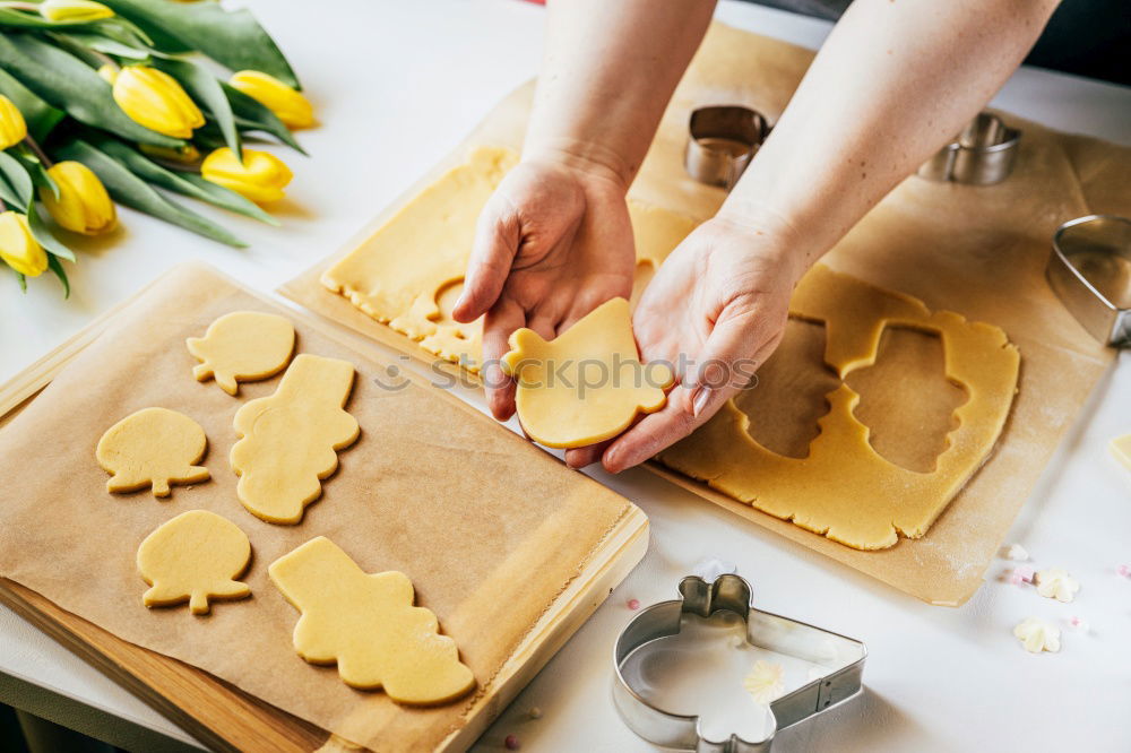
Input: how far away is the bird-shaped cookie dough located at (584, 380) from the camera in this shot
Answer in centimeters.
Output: around 67.2 cm
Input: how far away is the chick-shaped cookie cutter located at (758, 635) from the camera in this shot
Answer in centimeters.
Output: around 59.8 cm
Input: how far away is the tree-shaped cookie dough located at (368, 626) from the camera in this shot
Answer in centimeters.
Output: around 58.5 cm
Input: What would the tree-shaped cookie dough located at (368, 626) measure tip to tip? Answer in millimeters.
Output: around 85 mm
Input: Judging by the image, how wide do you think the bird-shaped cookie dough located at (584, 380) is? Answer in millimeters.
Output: around 66 mm
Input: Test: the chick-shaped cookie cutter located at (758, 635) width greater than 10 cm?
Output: no
